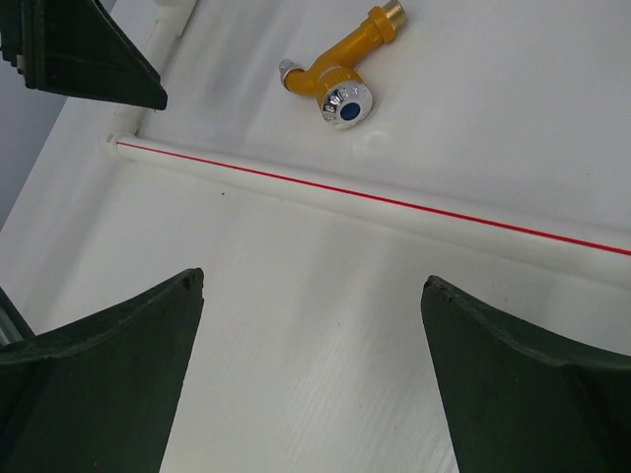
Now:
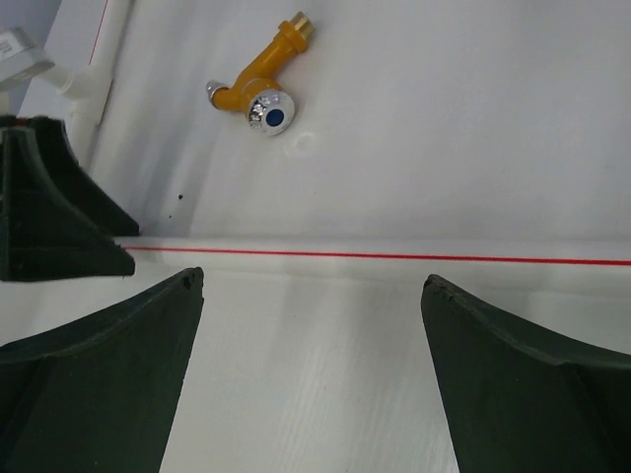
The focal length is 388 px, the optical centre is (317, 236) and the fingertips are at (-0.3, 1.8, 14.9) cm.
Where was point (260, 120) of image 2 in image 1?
[335, 113]
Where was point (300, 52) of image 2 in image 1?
[386, 43]
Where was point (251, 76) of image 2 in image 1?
[331, 62]
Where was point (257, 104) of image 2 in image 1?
[335, 96]
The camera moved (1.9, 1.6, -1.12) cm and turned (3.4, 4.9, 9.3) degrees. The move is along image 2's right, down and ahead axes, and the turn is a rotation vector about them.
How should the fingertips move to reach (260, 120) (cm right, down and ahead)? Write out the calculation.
In image 1: (335, 113)
Lens distortion: small
With the camera's turn undone = (335, 113) rotated by (-3.4, -4.9, -9.3) degrees = (284, 139)
Parallax in x = 284 - 260 = 24 px
Pixels from centre = 284 - 317 = -33 px
Depth = (focal length · move right - pixels from centre · move ahead) / parallax = (388 · 1.9 - (-33) · (-1.12)) / 24 = (737.2 - 36.96) / 24 = 700.24 / 24 = 29.2 cm
Right of the camera = (x - centre x) · depth / focal length = (260 - 317) · 29.2 / 388 = -4.3 cm
Down from the camera = (y - centre y) · depth / focal length = (120 - 236) · 29.2 / 388 = -8.7 cm
From the fingertips = (right, down, depth) - fingertips = (-4.3, -8.7, 29.2) - (-0.3, 1.8, 14.9) = (-4.0, -10.5, 14.3) cm
If I closed now, would that point be between the fingertips? no
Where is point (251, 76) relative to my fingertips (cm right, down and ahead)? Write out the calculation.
In image 1: (331, 62)
Lens distortion: small
With the camera's turn undone = (331, 62) rotated by (-3.4, -4.9, -9.3) degrees = (272, 91)
Parallax in x = 272 - 251 = 21 px
Pixels from centre = 272 - 317 = -45 px
Depth = (focal length · move right - pixels from centre · move ahead) / parallax = (388 · 1.9 - (-45) · (-1.12)) / 21 = (737.2 - 50.4) / 21 = 686.8 / 21 = 32.7 cm
Right of the camera = (x - centre x) · depth / focal length = (251 - 317) · 32.7 / 388 = -5.6 cm
Down from the camera = (y - centre y) · depth / focal length = (76 - 236) · 32.7 / 388 = -13.5 cm
From the fingertips = (right, down, depth) - fingertips = (-5.6, -13.5, 32.7) - (-0.3, 1.8, 14.9) = (-5.3, -15.3, 17.8) cm
If I closed now, would that point be between the fingertips? no
